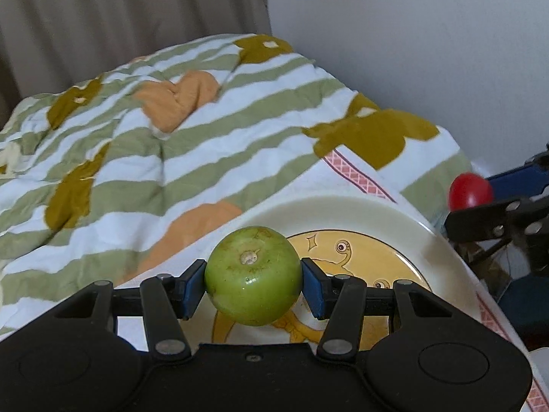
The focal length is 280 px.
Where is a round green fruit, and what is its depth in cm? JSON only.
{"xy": [252, 275], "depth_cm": 12.4}
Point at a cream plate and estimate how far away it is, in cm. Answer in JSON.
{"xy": [360, 213], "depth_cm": 20.3}
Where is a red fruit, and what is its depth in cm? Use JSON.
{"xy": [469, 191], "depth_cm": 12.1}
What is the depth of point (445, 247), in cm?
16.7
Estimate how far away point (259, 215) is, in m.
0.201
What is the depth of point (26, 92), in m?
0.816
